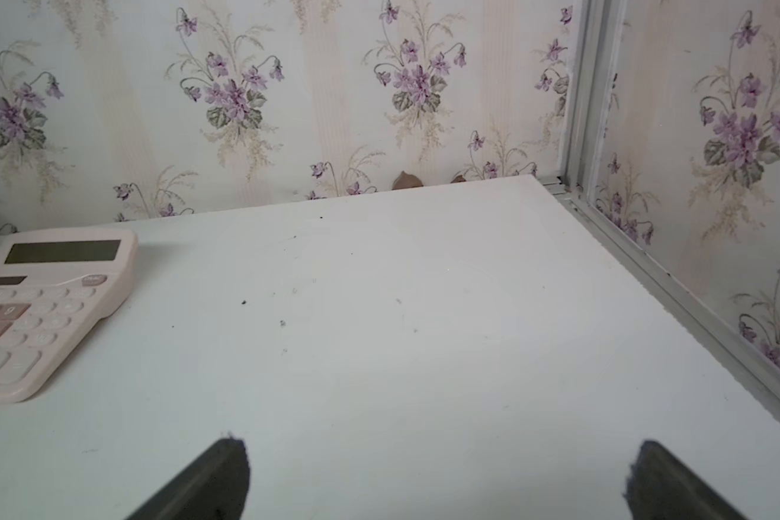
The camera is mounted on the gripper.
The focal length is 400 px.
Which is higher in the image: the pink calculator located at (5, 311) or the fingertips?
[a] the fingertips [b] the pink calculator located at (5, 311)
b
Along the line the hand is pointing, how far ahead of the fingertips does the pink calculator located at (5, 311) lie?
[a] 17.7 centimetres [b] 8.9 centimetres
a
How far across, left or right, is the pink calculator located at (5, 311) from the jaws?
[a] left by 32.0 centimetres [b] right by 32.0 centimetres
a
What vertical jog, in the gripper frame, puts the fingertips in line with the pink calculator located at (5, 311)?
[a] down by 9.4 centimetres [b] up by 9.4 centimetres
a
